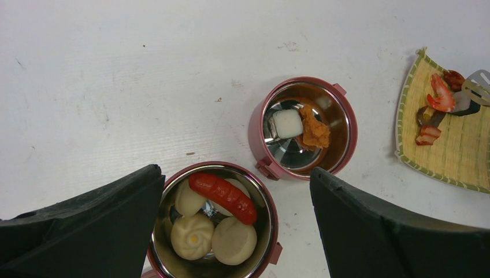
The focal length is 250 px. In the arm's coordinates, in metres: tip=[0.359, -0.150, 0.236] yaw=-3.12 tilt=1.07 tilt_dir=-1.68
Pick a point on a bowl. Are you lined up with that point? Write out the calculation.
Bowl: at (290, 94)
Where the gripper would land if it went straight down: (212, 177)
Error right in the picture ≈ 0.118 m
Error up in the picture ≈ 0.126 m
Picture right, in the arm's axes = (cos(yaw), sin(yaw)) = (cos(-3.12), sin(-3.12)) = (-1.000, -0.022)
Picture up, in the arm's axes = (-sin(yaw), cos(yaw)) = (0.022, -1.000)
Move = error right × picture right + error up × picture up = 0.118 × (-1.000, -0.022) + 0.126 × (0.022, -1.000) = (-0.115, -0.129) m
Target = tip + move = (0.359, -0.150) + (-0.115, -0.129) = (0.244, -0.279) m
Length of the move = √((-0.115)² + (-0.129)²) = 0.173 m
Lined up (within 0.02 m)? 0.173 ≥ 0.02, so no
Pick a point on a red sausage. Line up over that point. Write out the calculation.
Red sausage: at (208, 185)
Where the gripper would land if it went straight down: (212, 177)
Error right in the picture ≈ -0.004 m
Error up in the picture ≈ -0.009 m
Picture right, in the arm's axes = (cos(yaw), sin(yaw)) = (cos(-3.12), sin(-3.12)) = (-1.000, -0.022)
Picture up, in the arm's axes = (-sin(yaw), cos(yaw)) = (0.022, -1.000)
Move = error right × picture right + error up × picture up = -0.004 × (-1.000, -0.022) + (-0.009) × (0.022, -1.000) = (0.004, 0.009) m
Target = tip + move = (0.359, -0.150) + (0.004, 0.009) = (0.363, -0.141) m
Length of the move = √(0.004² + 0.009²) = 0.010 m
Lined up before moving (within 0.02 m)? 0.010 < 0.02, so yes
